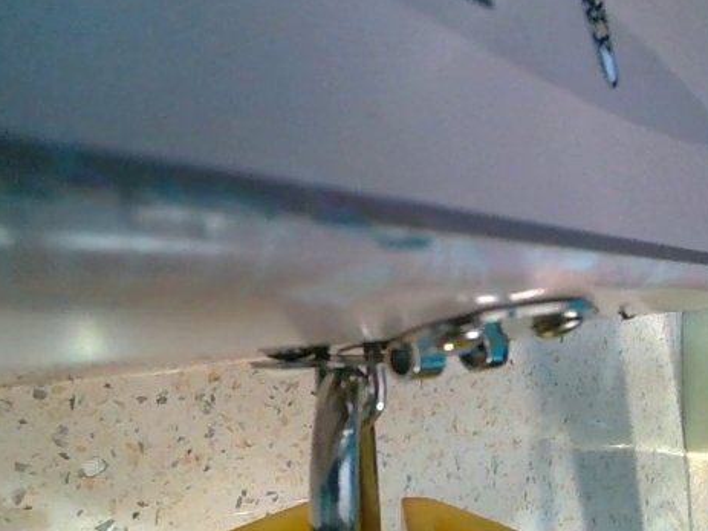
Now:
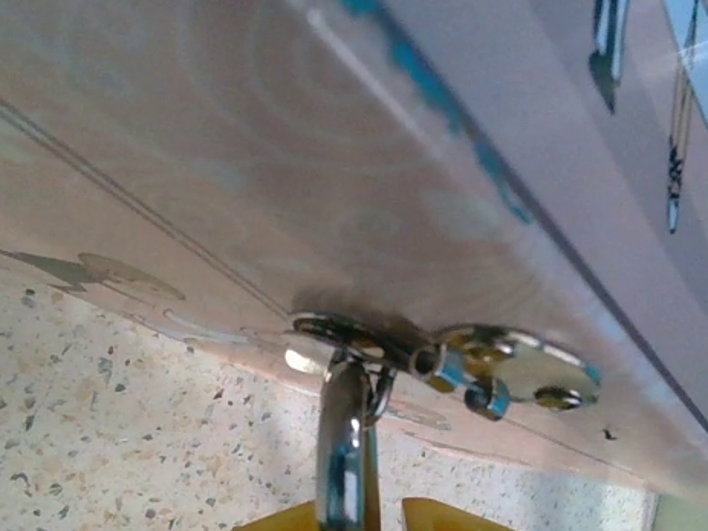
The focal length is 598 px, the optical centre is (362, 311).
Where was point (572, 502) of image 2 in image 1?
[581, 335]
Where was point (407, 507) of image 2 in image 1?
on the gripper
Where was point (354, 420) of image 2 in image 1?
moved
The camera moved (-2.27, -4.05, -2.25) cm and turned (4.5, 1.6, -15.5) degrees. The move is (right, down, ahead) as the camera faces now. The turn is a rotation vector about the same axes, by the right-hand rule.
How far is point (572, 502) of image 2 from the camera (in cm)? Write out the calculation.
Same point in image 1: (581, 335)
Lens distortion: small
With the camera's turn undone = (581, 335) rotated by (-4.5, -1.6, 15.5) degrees = (544, 437)
Disparity in y = 437 - 502 = -65 px
Pixels from centre = 437 - 311 = 126 px
Depth = (focal length · move down - pixels from centre · move ahead) / disparity = (598 · (-4.05) - 126 · (-2.25)) / (-65) = (-2421.9 - (-283.5)) / (-65) = -2138.4 / (-65) = 32.9 cm
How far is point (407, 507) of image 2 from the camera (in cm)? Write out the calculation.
Same point in image 1: it moves with the camera, so can't triangulate
Estimated depth ≈ 8.4 cm
